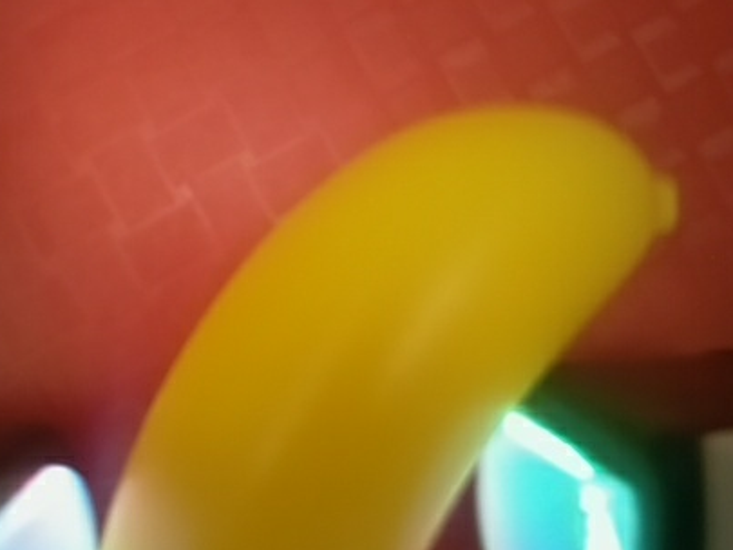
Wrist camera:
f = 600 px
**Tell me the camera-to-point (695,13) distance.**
approximately 8.0 cm

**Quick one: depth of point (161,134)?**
approximately 6.5 cm

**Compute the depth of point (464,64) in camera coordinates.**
approximately 7.3 cm

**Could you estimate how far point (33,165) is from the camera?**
approximately 6.2 cm

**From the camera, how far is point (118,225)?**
approximately 6.3 cm

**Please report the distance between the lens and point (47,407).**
approximately 6.1 cm

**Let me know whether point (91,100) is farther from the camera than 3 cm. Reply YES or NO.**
YES

